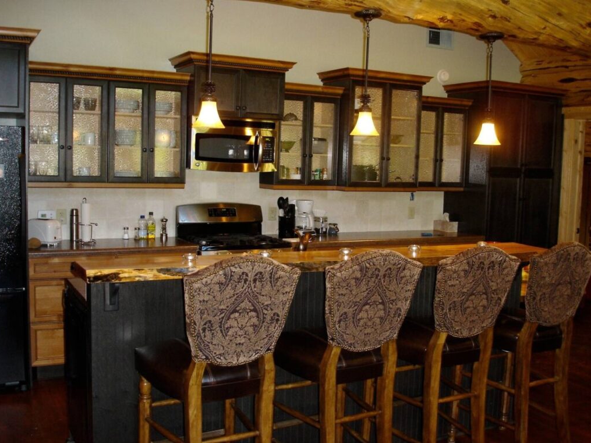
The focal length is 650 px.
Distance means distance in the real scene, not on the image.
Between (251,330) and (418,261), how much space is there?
110 cm

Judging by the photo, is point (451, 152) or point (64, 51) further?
point (451, 152)

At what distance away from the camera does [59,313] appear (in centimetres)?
450

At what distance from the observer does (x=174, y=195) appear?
542 cm

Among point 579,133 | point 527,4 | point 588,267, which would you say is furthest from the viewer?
point 579,133

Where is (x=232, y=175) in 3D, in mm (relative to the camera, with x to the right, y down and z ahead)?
(-546, -399, 5645)

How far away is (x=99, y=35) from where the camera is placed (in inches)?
199

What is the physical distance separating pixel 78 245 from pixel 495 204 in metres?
3.81

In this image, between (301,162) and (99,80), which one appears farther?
(301,162)

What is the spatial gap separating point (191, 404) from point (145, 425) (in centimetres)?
41

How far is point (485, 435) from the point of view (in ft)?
12.2

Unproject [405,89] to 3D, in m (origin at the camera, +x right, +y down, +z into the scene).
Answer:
(1.00, -1.19, 5.89)

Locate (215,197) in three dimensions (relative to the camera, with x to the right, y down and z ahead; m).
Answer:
(-0.68, -0.20, 5.58)

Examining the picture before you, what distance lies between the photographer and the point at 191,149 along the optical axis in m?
5.09

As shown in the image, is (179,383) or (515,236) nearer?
(179,383)

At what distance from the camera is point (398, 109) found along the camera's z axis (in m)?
5.89

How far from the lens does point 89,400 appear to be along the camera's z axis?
9.43ft

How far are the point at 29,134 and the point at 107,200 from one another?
82 centimetres

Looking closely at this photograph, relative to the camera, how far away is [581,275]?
327 cm

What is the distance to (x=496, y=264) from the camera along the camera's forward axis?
2947 millimetres

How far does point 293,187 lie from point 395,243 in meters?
1.04

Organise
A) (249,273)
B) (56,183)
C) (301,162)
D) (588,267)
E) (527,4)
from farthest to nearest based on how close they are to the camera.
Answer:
(301,162) > (56,183) > (527,4) > (588,267) > (249,273)

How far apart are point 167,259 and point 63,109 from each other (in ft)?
7.12
